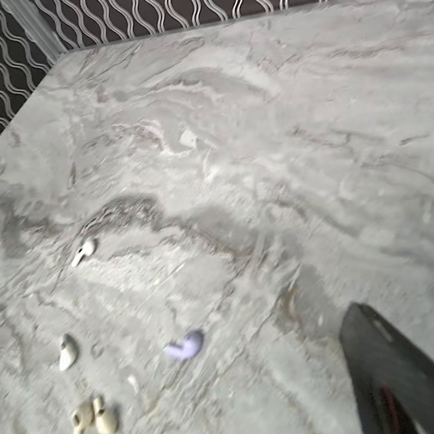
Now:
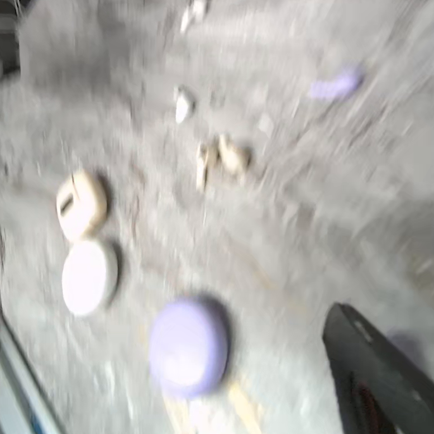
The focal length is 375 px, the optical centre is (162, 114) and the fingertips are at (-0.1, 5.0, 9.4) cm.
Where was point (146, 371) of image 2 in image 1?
out of view
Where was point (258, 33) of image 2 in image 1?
[132, 282]
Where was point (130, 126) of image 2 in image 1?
[19, 373]
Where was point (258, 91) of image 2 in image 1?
[129, 344]
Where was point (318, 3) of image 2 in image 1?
[175, 259]
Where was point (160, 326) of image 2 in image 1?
out of view
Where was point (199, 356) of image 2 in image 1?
out of view
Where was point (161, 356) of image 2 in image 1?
out of view
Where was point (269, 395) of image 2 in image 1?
out of view
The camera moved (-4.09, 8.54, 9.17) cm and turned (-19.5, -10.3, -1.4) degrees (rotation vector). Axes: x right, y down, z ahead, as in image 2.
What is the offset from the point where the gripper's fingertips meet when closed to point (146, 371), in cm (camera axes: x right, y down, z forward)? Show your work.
Same point in image 1: out of view, so can't triangulate
Depth ~ 24.2 cm
Right of the camera ~ -0.9 cm
Down from the camera ~ 15.5 cm
Offset = (right, down, depth) - fingertips = (-0.9, 15.5, 24.2) - (-0.1, 5.0, 9.4) = (-0.8, 10.5, 14.8) cm
Between the fingers? no
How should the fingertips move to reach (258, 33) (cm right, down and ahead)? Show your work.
Same point in image 1: (132, 282)
Lens distortion: small, but non-square pixels can throw off triangulation
Depth ~ 31.2 cm
Right of the camera ~ 8.0 cm
Down from the camera ~ -6.3 cm
Offset = (right, down, depth) - fingertips = (8.0, -6.3, 31.2) - (-0.1, 5.0, 9.4) = (8.1, -11.3, 21.8) cm
Between the fingers? no
